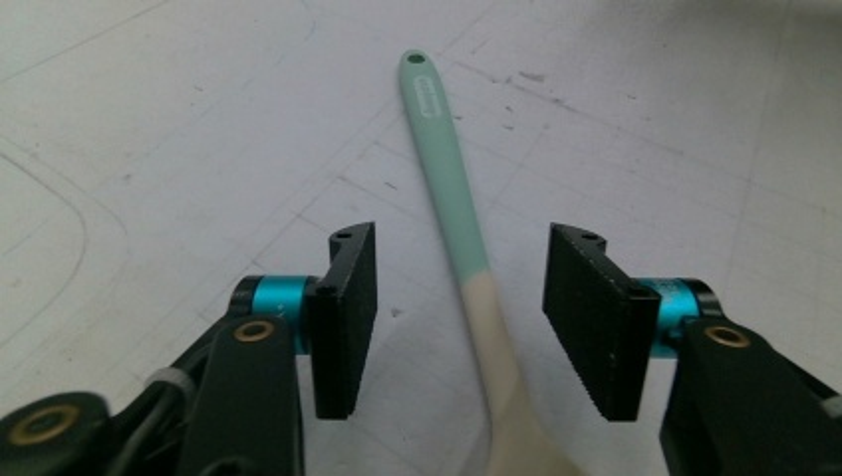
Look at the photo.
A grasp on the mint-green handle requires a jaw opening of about 12mm.
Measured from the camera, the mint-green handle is 161mm away.
